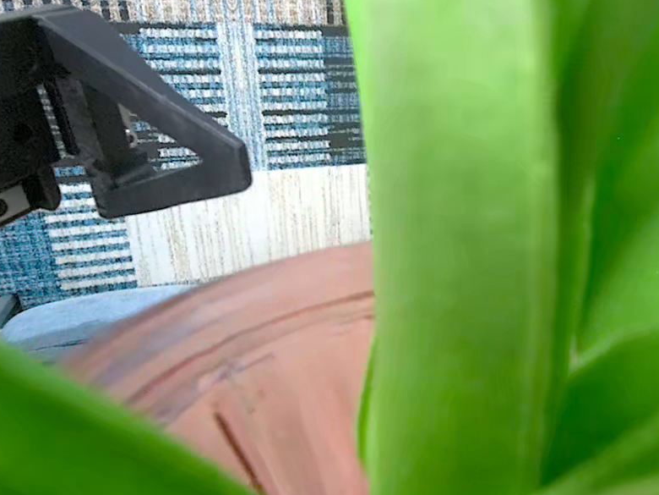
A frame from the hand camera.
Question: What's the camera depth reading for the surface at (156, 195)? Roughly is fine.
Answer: 8 inches

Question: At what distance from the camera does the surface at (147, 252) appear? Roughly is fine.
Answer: 27 inches

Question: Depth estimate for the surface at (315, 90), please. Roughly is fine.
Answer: 26 inches

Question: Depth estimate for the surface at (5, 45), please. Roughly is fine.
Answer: 8 inches

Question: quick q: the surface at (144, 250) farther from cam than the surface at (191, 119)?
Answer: yep

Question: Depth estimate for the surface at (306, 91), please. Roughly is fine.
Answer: 26 inches

